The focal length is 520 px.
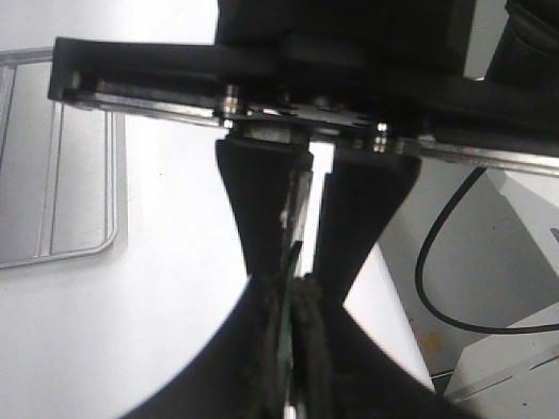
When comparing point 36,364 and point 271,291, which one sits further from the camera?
point 36,364

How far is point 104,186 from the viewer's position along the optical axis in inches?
15.86

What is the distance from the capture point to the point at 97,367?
0.326 meters

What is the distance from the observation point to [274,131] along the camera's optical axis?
0.457 feet

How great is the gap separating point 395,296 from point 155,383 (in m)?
0.164

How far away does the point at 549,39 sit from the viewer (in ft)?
1.195

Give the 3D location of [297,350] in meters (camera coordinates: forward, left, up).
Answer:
(0.099, -0.003, -0.026)

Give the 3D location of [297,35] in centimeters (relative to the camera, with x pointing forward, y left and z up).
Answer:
(12.3, -0.4, 4.1)

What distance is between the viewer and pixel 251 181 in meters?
0.138

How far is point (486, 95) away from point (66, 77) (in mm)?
113

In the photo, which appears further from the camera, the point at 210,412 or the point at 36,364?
the point at 36,364

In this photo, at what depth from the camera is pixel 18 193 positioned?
397 millimetres

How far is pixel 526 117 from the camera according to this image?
132 mm

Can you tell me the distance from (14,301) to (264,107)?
0.283 metres

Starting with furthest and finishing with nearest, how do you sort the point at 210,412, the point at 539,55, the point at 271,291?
the point at 539,55, the point at 271,291, the point at 210,412

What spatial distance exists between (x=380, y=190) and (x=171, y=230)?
0.268 metres

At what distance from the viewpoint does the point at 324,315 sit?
97 millimetres

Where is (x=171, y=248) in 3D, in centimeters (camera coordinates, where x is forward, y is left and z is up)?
(37.5, 7.7, -2.8)

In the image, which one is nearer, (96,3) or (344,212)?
(344,212)

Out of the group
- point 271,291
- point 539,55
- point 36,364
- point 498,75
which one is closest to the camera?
point 271,291

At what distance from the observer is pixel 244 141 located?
0.449 feet

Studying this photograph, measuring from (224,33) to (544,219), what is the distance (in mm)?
360

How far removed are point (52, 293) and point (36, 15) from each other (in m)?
0.327
